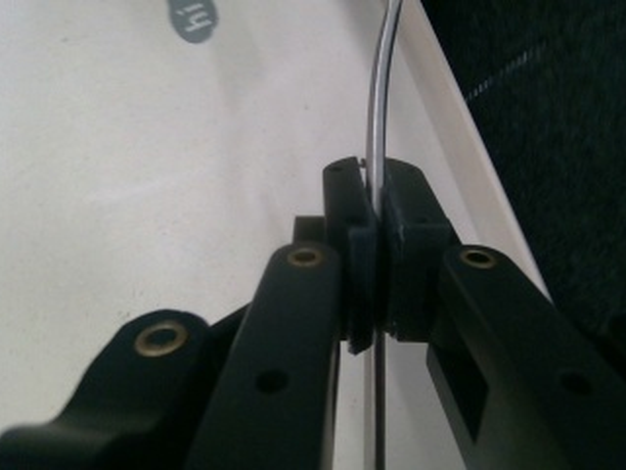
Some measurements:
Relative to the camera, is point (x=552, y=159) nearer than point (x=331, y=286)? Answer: no
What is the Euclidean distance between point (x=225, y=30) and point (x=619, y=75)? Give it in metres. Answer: about 0.149m
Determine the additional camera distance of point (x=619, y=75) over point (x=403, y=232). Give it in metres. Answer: about 0.066m
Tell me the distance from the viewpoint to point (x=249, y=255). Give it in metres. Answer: about 0.148m
